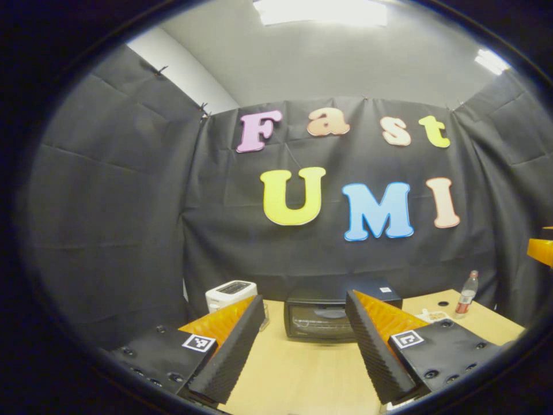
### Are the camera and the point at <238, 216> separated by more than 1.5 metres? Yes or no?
No

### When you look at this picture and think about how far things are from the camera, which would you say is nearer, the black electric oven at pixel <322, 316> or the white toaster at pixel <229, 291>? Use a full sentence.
Measured from the camera, the closer of the black electric oven at pixel <322, 316> and the white toaster at pixel <229, 291> is the black electric oven.

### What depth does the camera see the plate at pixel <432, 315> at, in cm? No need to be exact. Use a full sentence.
The depth of the plate at pixel <432, 315> is 39 centimetres.

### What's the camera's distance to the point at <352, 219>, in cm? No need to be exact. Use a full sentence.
In this image, the depth of the point at <352, 219> is roughly 84 centimetres.

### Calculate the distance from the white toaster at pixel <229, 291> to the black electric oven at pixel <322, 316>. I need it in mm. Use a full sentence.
The estimated distance from the black electric oven at pixel <322, 316> to the white toaster at pixel <229, 291> is 371 millimetres.

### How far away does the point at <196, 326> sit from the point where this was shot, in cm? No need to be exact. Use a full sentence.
Along the camera's viewing axis, the point at <196, 326> is 9 centimetres out.

